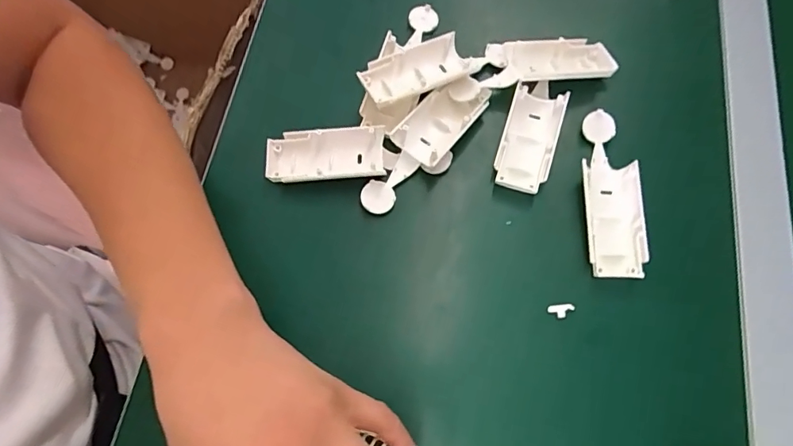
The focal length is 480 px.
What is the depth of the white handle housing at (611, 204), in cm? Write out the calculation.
Edges: (606, 112), (621, 279)
Real size ≈ 12.2 cm
Size in the image = √((621 - 606)² + (279 - 112)²) = 168 px
Distance from the camera = focal length × real size / size in the image = 480 × 12.2 / 168 = 34.9 cm
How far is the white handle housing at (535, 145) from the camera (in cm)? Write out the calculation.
Edges: (545, 81), (515, 190)
Real size ≈ 8.6 cm
Size in the image = √((545 - 515)² + (190 - 81)²) = 113 px
Distance from the camera = focal length × real size / size in the image = 480 × 8.6 / 113 = 36.5 cm
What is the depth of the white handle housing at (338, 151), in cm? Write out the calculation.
Edges: (265, 164), (396, 155)
Real size ≈ 9.6 cm
Size in the image = √((396 - 265)² + (164 - 155)²) = 131 px
Distance from the camera = focal length × real size / size in the image = 480 × 9.6 / 131 = 35.2 cm
